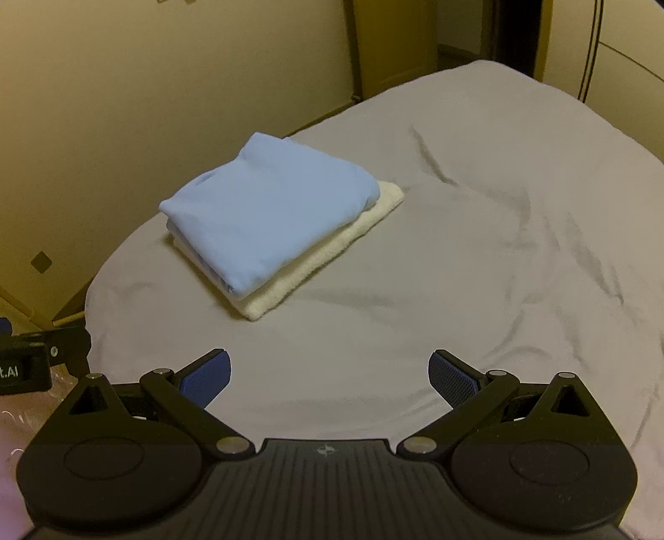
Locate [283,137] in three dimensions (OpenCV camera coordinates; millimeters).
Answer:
(-268, -740, 1619)

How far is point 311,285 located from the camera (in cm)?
45.0

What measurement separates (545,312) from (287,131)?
1.591 meters

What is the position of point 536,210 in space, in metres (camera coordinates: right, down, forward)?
(0.360, -0.108, 0.459)

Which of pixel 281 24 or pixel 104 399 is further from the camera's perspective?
pixel 281 24

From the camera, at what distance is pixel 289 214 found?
1.439ft

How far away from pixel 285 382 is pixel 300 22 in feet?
5.109

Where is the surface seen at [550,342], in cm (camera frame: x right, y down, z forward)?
(30.7, 9.8, 35.2)

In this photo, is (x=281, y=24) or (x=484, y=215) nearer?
(x=484, y=215)

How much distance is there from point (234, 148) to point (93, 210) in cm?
76.6

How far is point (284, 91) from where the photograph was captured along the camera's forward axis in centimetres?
141.7

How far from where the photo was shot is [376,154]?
0.586 m

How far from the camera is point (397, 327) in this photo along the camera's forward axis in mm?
396

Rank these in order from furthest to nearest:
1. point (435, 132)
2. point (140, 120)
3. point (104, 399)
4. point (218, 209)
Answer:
1. point (140, 120)
2. point (435, 132)
3. point (218, 209)
4. point (104, 399)

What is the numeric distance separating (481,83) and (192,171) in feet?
4.296

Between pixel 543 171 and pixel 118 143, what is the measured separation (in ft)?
4.771

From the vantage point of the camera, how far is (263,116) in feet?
4.742

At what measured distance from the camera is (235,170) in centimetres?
48.7

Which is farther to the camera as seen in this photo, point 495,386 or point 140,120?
point 140,120

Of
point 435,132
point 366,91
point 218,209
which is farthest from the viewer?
point 366,91

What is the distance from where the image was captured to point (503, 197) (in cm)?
48.2

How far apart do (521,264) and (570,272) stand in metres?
0.100

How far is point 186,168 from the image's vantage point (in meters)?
1.348
